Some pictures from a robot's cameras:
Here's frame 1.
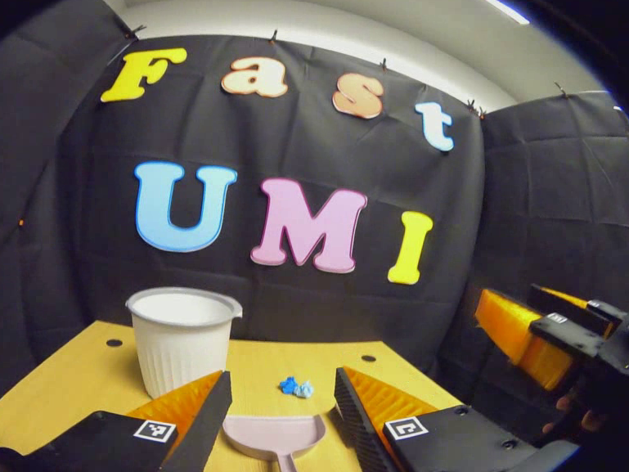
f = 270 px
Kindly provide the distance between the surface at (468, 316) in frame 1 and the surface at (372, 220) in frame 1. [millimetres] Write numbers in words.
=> Four hundred seventy-six millimetres
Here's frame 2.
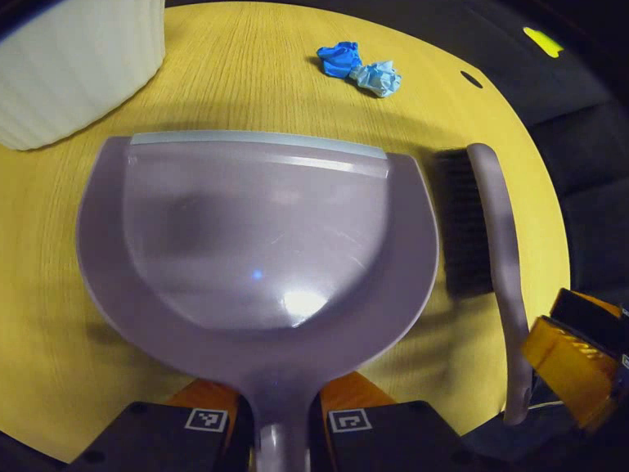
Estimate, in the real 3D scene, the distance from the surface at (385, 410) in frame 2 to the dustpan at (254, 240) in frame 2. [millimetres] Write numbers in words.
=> One hundred twenty-two millimetres
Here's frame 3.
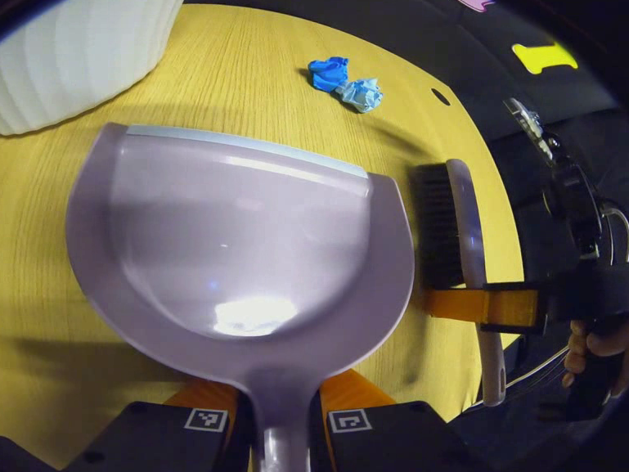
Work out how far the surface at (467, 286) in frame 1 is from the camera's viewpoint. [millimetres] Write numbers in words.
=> Seven hundred twenty-eight millimetres
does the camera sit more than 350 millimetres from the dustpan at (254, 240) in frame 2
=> No
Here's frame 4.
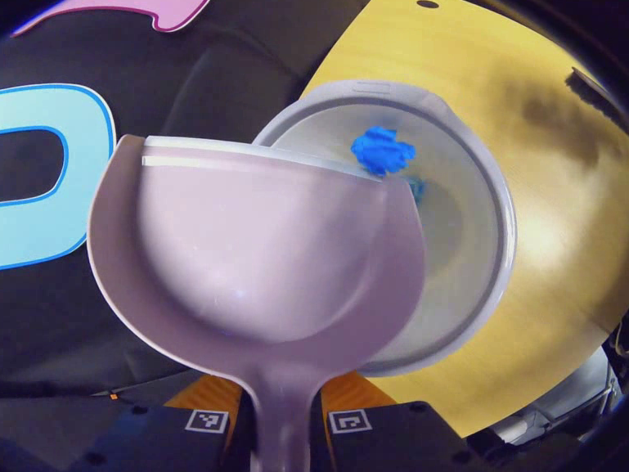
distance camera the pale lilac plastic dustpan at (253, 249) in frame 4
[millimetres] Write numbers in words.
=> One hundred fifty millimetres
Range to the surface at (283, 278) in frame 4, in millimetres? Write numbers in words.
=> One hundred fifty millimetres
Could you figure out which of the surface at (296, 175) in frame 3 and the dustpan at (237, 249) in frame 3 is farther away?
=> The surface at (296, 175) in frame 3
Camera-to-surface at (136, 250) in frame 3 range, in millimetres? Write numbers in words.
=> One hundred twenty-four millimetres
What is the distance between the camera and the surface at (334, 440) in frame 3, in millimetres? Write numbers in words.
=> Fifty-six millimetres
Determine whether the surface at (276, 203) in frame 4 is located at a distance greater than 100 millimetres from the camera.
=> Yes
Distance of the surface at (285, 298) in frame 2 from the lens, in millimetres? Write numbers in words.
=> One hundred forty-nine millimetres
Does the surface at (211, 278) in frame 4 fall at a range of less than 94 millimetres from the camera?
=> No
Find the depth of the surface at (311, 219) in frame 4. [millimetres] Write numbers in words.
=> One hundred sixty millimetres
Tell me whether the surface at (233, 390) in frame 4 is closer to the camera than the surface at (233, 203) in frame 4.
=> Yes
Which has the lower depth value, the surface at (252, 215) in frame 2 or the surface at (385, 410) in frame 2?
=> The surface at (385, 410) in frame 2
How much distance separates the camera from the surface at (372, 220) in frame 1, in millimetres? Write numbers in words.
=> Six hundred forty-seven millimetres
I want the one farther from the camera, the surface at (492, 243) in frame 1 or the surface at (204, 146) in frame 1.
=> The surface at (492, 243) in frame 1
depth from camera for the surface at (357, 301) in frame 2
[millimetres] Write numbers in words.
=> One hundred fifty-three millimetres
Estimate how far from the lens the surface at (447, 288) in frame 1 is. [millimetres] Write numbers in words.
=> Seven hundred eighteen millimetres
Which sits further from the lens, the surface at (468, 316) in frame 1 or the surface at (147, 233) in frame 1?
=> The surface at (468, 316) in frame 1
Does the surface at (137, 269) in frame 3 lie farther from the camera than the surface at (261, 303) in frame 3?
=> No
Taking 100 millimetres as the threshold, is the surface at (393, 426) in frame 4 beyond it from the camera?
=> No
